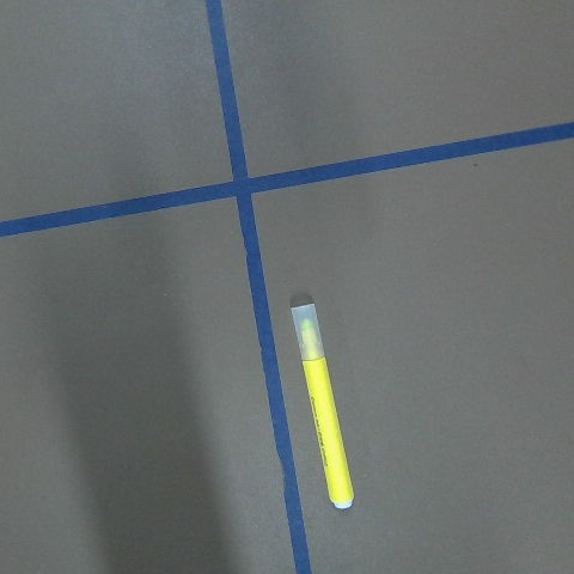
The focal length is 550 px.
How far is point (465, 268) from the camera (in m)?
0.36
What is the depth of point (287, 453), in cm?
37.0
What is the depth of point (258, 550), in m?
0.37
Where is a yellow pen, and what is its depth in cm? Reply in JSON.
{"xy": [306, 323], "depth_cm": 36.2}
